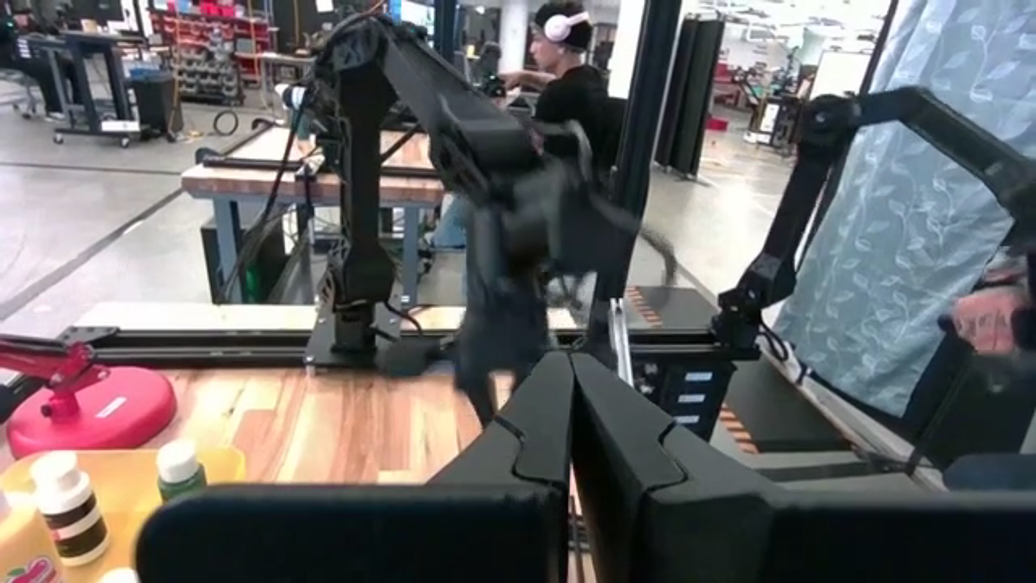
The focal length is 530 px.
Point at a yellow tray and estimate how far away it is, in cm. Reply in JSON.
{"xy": [120, 468], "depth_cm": 46.8}
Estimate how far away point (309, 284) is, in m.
2.637
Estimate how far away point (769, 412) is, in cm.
216.2
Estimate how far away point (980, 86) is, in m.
1.681
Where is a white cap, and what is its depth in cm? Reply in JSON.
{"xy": [178, 454], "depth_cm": 42.6}
